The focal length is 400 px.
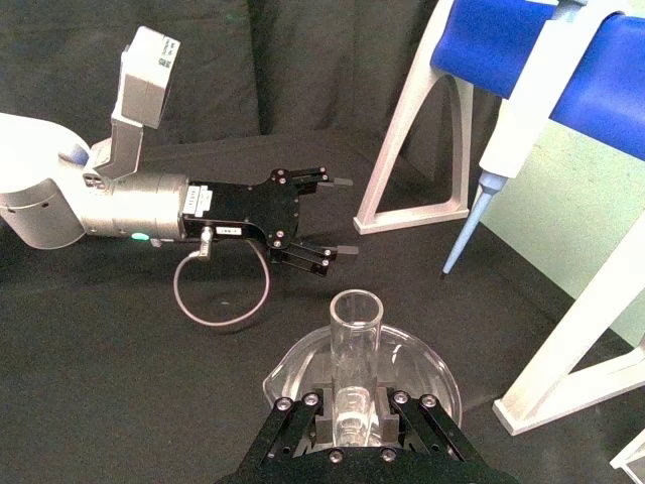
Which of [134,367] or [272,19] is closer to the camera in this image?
[134,367]

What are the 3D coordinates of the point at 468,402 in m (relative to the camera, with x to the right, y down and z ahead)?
(0.122, 0.133, 0.328)

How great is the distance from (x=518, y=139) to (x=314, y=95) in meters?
0.54

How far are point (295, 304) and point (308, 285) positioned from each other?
3.1 cm

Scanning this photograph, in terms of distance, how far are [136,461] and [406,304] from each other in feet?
0.90

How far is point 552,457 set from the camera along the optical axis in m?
0.29

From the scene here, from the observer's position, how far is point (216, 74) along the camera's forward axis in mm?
660

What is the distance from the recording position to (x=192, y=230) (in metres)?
0.34

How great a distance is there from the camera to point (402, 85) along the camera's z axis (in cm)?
76.2

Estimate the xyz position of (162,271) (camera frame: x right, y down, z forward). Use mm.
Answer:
(-175, 32, 436)

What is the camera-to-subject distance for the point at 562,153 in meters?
0.72

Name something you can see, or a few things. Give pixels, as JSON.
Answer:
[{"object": "beaker", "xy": [423, 368]}]

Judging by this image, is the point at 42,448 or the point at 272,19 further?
the point at 272,19

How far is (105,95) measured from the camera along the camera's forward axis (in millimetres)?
630

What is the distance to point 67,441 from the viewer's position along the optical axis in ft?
0.94

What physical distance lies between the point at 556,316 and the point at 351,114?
21.18 inches

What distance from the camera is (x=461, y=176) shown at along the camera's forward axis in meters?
0.51

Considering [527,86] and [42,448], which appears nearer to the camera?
[527,86]
